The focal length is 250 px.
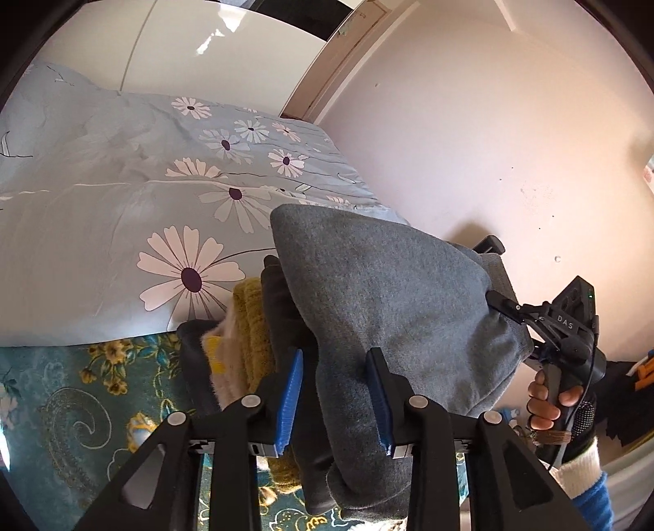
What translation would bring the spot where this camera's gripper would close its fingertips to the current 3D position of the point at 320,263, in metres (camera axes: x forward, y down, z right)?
(0.024, -0.050, -0.007)

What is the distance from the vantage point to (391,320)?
0.510 ft

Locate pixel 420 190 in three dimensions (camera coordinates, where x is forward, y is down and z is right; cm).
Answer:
(183.5, -78.6, 71.8)

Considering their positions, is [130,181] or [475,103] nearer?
[130,181]

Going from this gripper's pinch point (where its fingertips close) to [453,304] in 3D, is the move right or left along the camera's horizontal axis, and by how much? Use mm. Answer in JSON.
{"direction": "right", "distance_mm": 107}

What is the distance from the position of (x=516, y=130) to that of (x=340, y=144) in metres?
1.84

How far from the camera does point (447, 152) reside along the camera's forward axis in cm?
158.3

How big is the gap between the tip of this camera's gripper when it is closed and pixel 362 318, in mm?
29

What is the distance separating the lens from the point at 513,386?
4.556ft

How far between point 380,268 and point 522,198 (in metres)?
1.71

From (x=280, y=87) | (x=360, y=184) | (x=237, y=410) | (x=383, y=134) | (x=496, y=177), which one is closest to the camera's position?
(x=237, y=410)

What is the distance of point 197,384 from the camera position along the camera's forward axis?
0.28m

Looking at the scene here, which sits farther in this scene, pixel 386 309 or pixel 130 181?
pixel 130 181

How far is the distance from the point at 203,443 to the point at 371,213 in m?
0.85

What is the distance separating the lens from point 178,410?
0.29 meters

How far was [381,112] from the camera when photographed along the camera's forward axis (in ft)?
6.45

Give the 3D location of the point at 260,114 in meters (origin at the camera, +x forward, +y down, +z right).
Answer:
(0.980, -0.843, -0.343)

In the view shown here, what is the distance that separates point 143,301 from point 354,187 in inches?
33.07

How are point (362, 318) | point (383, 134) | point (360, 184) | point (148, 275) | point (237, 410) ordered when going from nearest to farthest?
point (237, 410), point (362, 318), point (148, 275), point (360, 184), point (383, 134)

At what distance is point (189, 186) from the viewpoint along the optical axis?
476 mm

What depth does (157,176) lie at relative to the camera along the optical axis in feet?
1.46

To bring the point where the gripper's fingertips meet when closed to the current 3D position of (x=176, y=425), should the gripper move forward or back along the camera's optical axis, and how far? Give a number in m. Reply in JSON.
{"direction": "back", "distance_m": 0.070}

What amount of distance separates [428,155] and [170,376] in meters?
2.11

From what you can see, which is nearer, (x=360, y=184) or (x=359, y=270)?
(x=359, y=270)

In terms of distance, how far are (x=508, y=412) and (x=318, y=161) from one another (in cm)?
210.5

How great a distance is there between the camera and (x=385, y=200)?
6.934 feet

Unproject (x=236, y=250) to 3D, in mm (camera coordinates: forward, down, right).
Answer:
(453, -70, -181)
